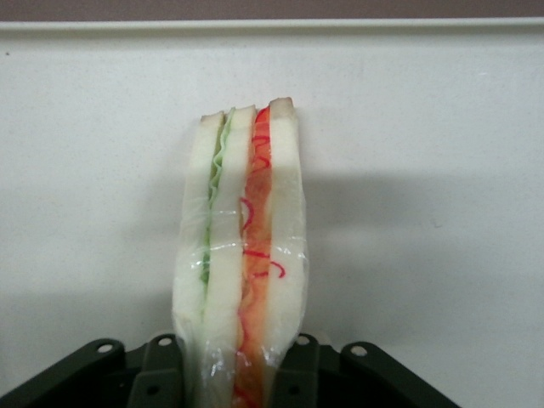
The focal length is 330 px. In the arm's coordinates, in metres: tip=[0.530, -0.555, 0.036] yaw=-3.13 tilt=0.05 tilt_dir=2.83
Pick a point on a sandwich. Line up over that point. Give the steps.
Sandwich: pixel (242, 255)
Spot straight below the gripper: (250, 287)
Error right in the image ≈ -0.002 m
Error up in the image ≈ 0.043 m
Image right, in the arm's axes = (cos(yaw), sin(yaw)) = (cos(-3.13), sin(-3.13)) = (-1.000, -0.012)
Image up, in the arm's axes = (-sin(yaw), cos(yaw)) = (0.012, -1.000)
Move = error right · image right + error up · image up = -0.002 · (-1.000, -0.012) + 0.043 · (0.012, -1.000) = (0.003, -0.043) m
New position = tip + move = (0.530, -0.555) + (0.003, -0.043) = (0.533, -0.598) m
Length of the move = √(0.003² + (-0.043)²) = 0.043 m
Lined up before moving (within 0.02 m)? 0.043 ≥ 0.02, so no
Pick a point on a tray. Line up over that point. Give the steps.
Tray: pixel (425, 170)
Spot straight below the gripper: (250, 287)
Error right in the image ≈ 0.101 m
Error up in the image ≈ 0.068 m
Image right, in the arm's axes = (cos(yaw), sin(yaw)) = (cos(-3.13), sin(-3.13)) = (-1.000, -0.012)
Image up, in the arm's axes = (-sin(yaw), cos(yaw)) = (0.012, -1.000)
Move = error right · image right + error up · image up = 0.101 · (-1.000, -0.012) + 0.068 · (0.012, -1.000) = (-0.100, -0.069) m
New position = tip + move = (0.530, -0.555) + (-0.100, -0.069) = (0.430, -0.624) m
Length of the move = √((-0.100)² + (-0.069)²) = 0.121 m
Lined up before moving (within 0.02 m)? 0.121 ≥ 0.02, so no
